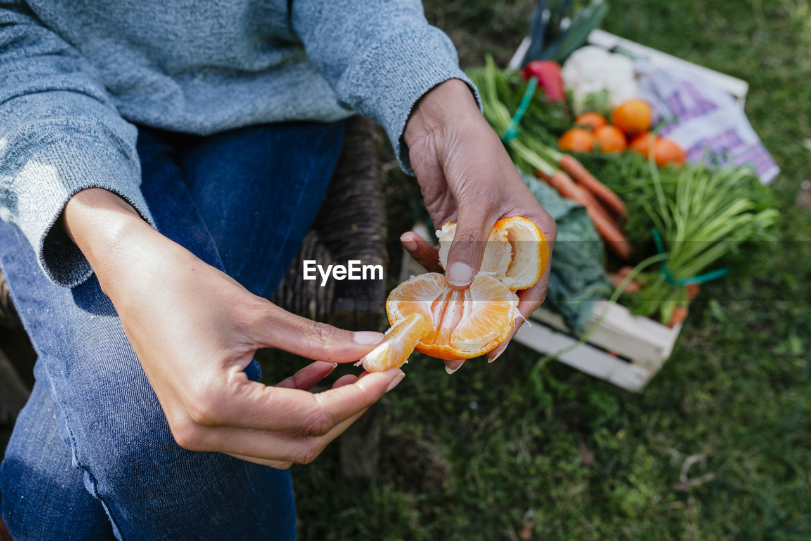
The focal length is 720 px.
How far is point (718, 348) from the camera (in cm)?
81.4
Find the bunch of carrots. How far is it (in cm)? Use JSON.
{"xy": [554, 165], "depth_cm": 83.9}
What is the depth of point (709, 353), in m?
0.81
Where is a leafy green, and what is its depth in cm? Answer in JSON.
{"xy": [573, 258], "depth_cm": 71.9}
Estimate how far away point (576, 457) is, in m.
0.73
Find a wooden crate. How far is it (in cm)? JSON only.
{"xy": [619, 330], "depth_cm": 72.6}
